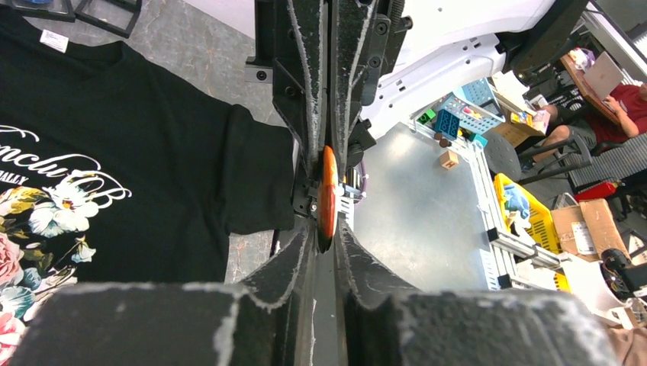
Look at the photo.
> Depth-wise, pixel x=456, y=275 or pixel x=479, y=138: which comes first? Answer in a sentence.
Pixel x=456, y=275 is closest.
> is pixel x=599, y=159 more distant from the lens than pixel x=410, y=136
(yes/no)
yes
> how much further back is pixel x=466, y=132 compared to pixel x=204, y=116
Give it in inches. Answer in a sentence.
Pixel x=466, y=132 is farther by 18.3 in.
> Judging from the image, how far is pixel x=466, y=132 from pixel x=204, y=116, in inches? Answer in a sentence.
That's roughly 29.8 in.
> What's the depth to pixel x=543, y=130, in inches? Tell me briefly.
Approximately 113.1 in.
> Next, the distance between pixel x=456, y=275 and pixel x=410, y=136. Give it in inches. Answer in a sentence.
I get 13.2 in.
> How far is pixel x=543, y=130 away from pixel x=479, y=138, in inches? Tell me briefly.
Roughly 94.9 in.
